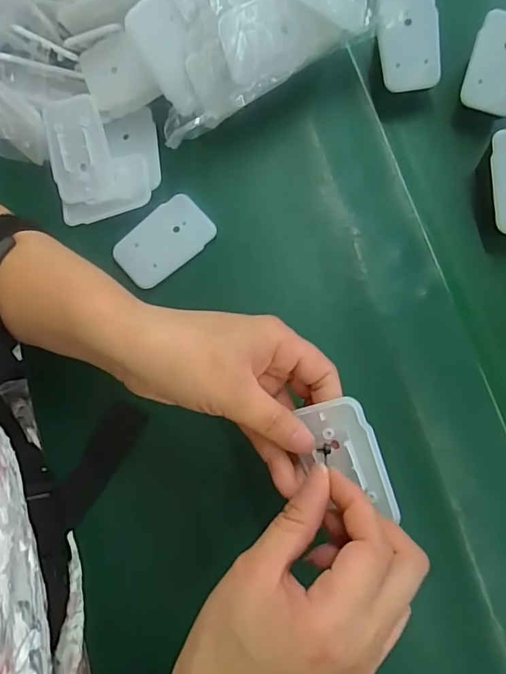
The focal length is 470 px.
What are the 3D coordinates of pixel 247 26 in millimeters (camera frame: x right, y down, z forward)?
(-3, -197, 296)

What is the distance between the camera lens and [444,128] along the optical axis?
1.168ft

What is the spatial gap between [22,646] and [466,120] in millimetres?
415

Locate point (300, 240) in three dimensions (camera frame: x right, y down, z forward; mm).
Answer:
(34, -70, 340)

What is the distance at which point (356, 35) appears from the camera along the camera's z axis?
31.8 cm

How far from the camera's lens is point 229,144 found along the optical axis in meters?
0.352

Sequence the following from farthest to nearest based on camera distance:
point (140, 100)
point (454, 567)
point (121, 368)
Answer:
point (140, 100) → point (454, 567) → point (121, 368)

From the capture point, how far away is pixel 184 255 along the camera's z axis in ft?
1.107

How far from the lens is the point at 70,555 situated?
304mm

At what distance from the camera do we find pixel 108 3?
304 millimetres

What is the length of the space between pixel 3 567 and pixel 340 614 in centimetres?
13.4

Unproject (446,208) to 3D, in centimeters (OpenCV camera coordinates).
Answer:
(14.6, -9.7, 34.8)

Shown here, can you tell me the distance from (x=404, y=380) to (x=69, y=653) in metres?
0.270

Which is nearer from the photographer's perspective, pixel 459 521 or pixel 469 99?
pixel 459 521

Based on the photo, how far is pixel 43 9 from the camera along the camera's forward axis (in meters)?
0.313

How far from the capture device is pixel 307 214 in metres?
0.342

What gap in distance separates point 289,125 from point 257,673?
1.104ft

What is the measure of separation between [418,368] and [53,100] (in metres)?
0.317

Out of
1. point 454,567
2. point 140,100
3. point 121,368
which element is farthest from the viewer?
point 140,100

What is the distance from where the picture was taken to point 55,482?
31.2cm

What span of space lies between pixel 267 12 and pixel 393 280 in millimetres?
192

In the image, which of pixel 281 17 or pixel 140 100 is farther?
pixel 140 100

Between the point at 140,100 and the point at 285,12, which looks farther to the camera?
the point at 140,100
